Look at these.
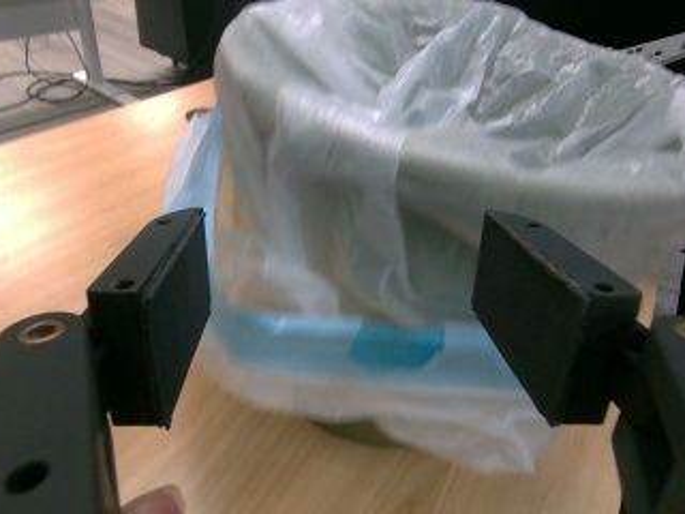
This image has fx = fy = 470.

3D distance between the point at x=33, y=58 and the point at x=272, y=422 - 97.7 inches
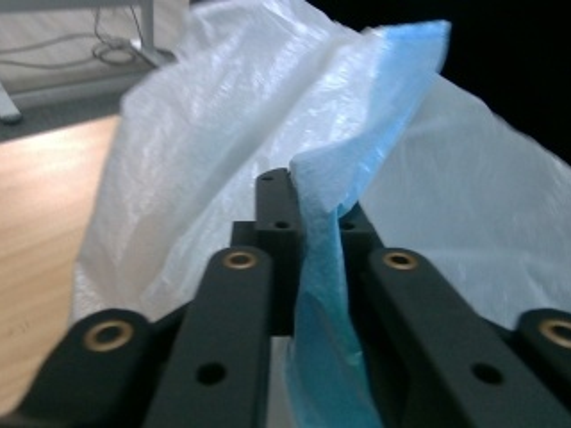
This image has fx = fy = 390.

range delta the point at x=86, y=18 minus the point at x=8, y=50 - 16.0 inches
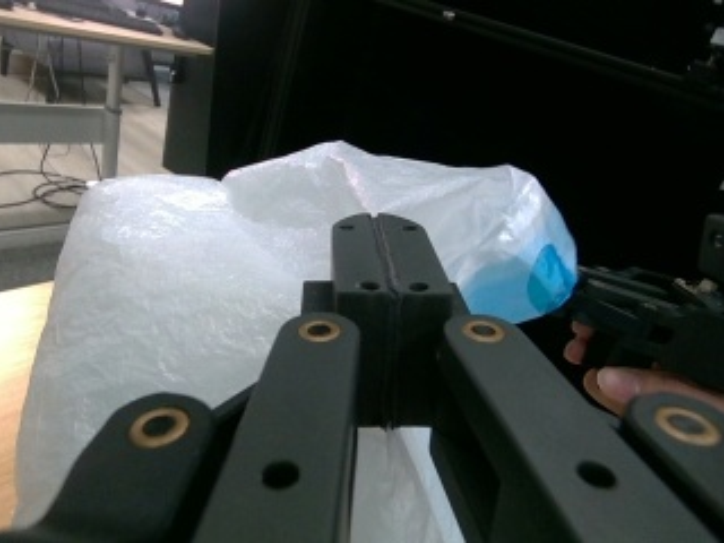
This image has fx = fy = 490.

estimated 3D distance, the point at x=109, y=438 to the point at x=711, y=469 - 2.6 inches
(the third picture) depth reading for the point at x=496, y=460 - 2.4 inches
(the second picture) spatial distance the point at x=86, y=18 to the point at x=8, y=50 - 22.2 inches
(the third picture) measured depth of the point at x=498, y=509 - 2.5 inches
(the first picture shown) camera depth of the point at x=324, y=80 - 8.7 inches
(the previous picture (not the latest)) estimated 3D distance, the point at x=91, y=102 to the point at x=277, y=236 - 70.9 inches
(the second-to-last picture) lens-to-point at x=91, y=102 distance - 63.6 inches
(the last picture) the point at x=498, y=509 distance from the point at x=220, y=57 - 71.2 inches
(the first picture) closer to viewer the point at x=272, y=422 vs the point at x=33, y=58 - the point at x=272, y=422
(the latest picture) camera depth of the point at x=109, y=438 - 2.2 inches
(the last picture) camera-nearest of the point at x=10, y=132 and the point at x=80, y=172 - the point at x=10, y=132
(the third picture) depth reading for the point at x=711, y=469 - 2.1 inches
